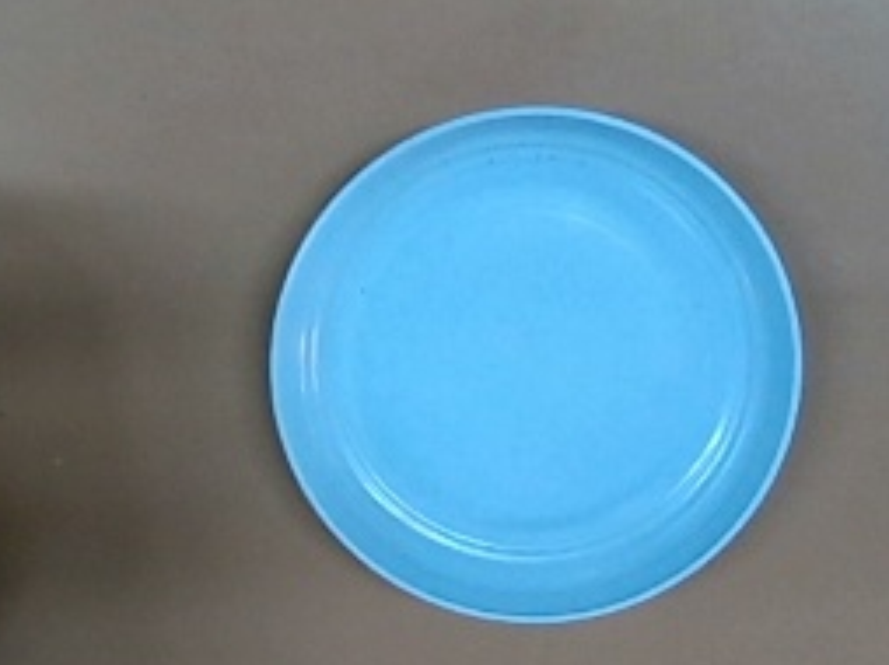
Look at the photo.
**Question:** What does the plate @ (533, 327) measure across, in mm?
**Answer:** 200 mm

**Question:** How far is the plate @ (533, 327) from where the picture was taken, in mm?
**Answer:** 523 mm

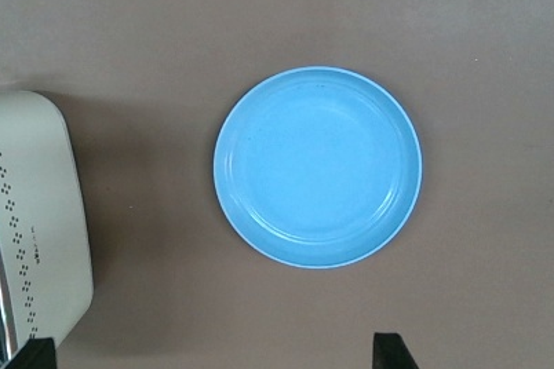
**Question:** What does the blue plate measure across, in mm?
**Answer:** 199 mm

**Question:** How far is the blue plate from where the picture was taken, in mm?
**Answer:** 525 mm

